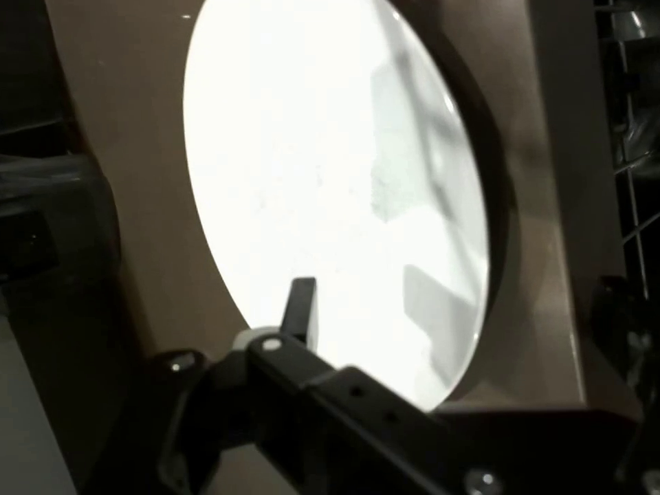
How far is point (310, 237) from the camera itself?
230 millimetres

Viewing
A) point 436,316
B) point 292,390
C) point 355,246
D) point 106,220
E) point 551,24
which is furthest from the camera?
point 106,220

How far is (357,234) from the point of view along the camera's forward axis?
202 mm

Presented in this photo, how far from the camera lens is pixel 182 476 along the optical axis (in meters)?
0.08

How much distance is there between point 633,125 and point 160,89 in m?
0.32

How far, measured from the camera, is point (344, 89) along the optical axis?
0.592 ft

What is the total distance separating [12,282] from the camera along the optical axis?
0.49m

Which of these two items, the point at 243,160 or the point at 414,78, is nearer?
the point at 414,78

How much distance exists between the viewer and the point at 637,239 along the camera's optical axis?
15.23 inches

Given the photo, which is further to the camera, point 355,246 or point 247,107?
point 247,107

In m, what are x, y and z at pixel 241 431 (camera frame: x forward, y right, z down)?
(0.116, -0.020, 0.042)

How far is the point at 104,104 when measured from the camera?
1.448ft

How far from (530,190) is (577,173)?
0.02 m

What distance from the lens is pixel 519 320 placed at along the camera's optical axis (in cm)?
16.4

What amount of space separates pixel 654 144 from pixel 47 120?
572 millimetres

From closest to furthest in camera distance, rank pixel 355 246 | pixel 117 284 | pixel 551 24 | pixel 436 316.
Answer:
pixel 551 24 < pixel 436 316 < pixel 355 246 < pixel 117 284

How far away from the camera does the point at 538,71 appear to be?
0.14m

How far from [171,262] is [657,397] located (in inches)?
15.90

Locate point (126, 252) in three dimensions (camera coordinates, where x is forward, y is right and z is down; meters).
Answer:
(0.530, -0.206, 0.005)

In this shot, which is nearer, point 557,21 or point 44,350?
point 557,21

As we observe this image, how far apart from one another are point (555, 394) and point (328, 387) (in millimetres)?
105

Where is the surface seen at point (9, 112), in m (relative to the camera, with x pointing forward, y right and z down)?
(0.519, -0.315, -0.133)

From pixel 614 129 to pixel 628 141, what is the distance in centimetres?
3.8
